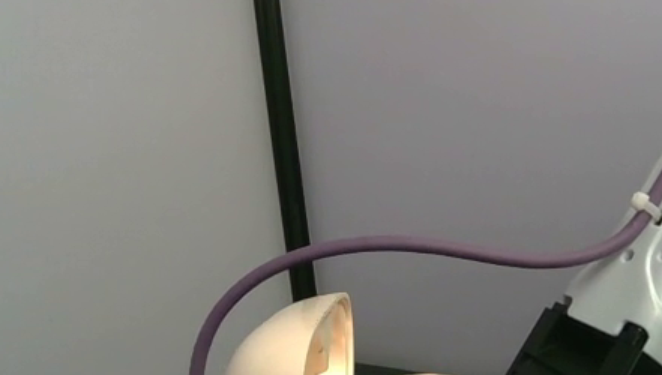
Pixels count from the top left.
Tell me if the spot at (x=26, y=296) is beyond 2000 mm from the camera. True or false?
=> False
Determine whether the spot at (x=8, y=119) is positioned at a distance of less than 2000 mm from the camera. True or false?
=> True
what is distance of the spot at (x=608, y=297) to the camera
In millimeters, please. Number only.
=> 276
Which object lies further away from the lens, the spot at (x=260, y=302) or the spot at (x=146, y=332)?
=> spot at (x=260, y=302)
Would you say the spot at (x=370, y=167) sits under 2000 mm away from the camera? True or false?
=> True
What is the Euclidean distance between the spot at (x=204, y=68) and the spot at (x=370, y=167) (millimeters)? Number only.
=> 264
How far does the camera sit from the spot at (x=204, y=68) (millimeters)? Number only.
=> 908
